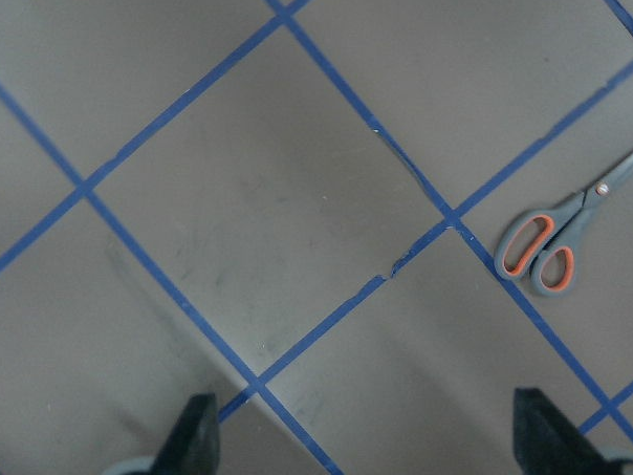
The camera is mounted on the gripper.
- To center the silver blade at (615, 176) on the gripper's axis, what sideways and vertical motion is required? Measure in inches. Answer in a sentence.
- Aligning the claw with the silver blade at (615, 176) in the gripper's frame takes 10in to the right and 3in up.
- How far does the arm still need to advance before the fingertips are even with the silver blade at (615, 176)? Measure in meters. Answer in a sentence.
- The remaining forward travel before the fingers are even with the silver blade at (615, 176) is 0.30m.
